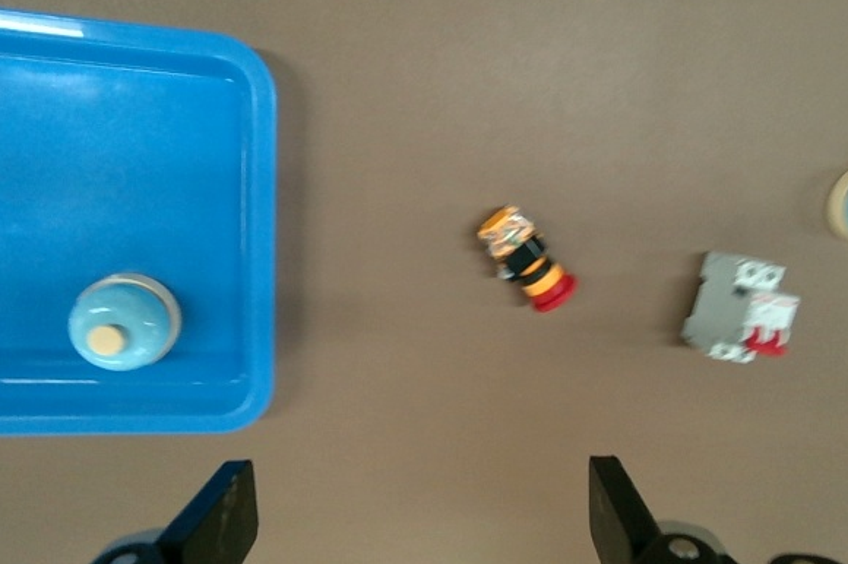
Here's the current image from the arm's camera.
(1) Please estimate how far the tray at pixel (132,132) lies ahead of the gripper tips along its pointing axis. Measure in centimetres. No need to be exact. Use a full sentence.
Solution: Along where the gripper points, the separation between its tips and the tray at pixel (132,132) is 22 centimetres.
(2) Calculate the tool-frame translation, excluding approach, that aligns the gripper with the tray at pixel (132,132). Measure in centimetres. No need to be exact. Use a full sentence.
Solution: To center the tray at pixel (132,132) on the tool axis, the gripper moves 20 centimetres left and 12 centimetres up.
